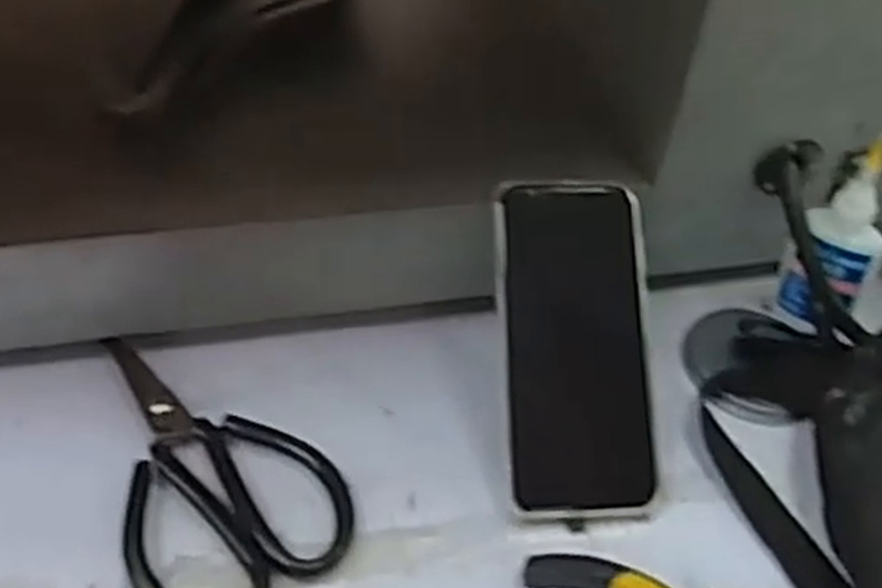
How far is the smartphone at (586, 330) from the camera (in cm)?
50.2
